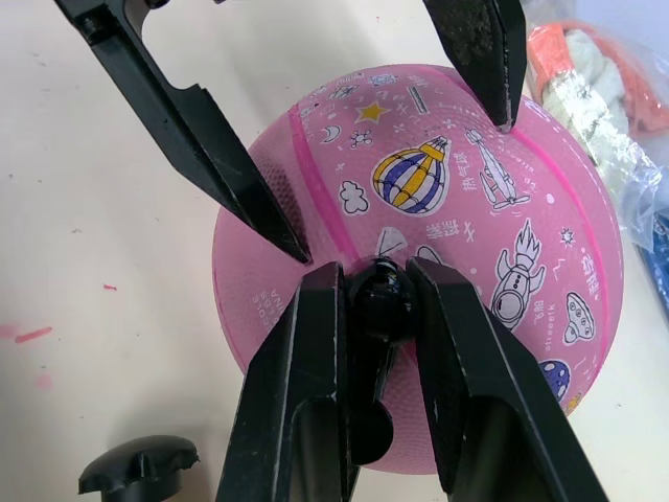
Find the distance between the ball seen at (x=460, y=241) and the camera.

~10.5 cm.

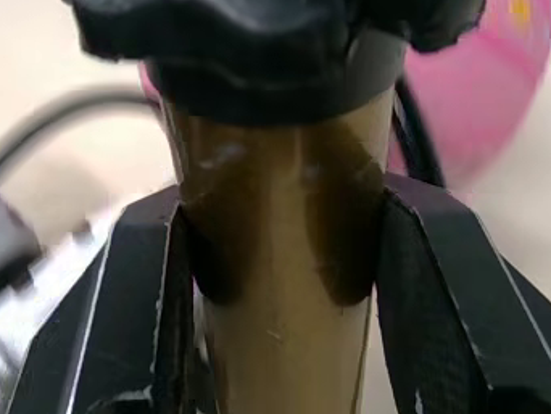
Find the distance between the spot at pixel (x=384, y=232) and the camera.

~8.8 cm.

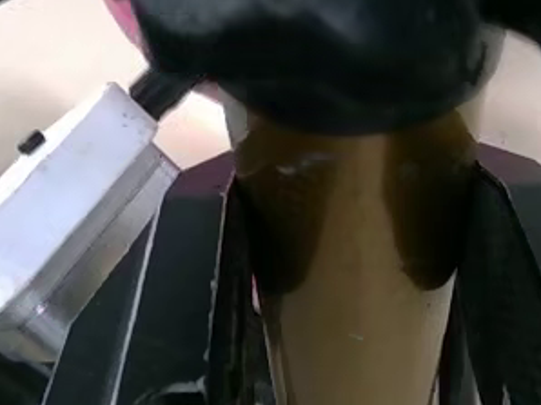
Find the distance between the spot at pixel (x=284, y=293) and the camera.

~8.7 cm.

